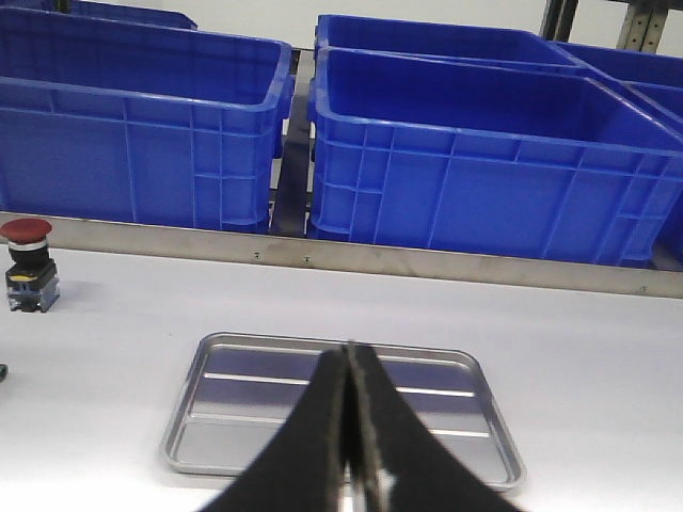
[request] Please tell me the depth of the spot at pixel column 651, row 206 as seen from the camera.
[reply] 57.8 centimeters.
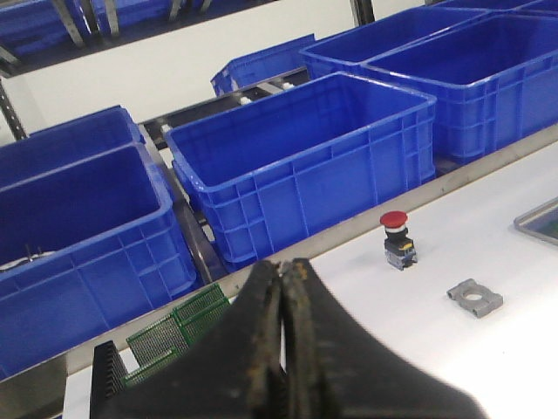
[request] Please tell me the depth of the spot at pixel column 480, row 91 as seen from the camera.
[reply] 74.0 centimeters.
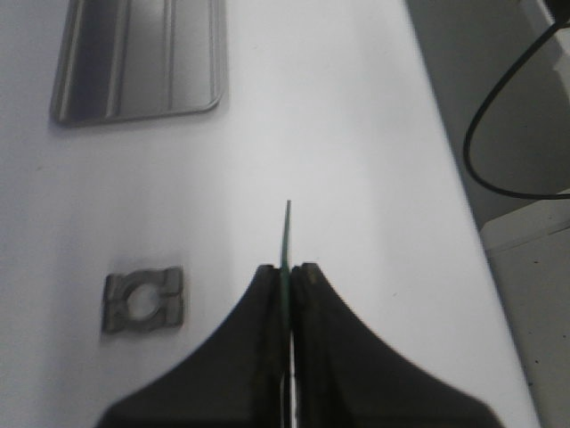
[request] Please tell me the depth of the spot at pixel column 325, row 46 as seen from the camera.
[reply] 40.6 centimeters.
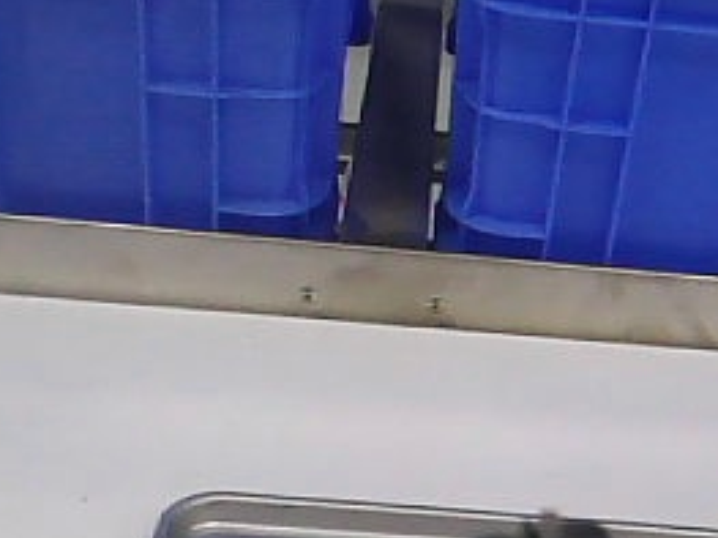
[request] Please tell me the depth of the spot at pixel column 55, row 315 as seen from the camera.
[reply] 59.0 centimeters.
